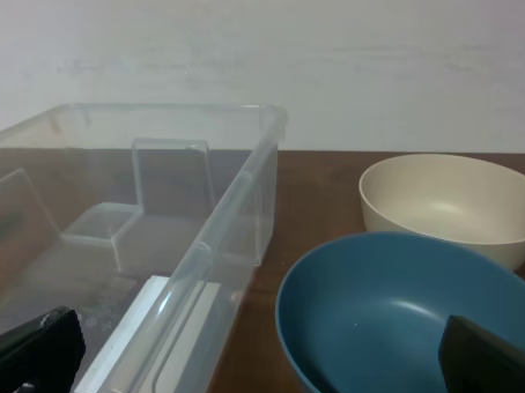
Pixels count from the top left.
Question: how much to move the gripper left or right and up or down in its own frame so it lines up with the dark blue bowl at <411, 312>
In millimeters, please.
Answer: To center the dark blue bowl at <411, 312> on the tool axis, the gripper moves 122 mm right and 129 mm down.

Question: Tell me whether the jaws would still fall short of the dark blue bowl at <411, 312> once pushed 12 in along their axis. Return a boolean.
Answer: false

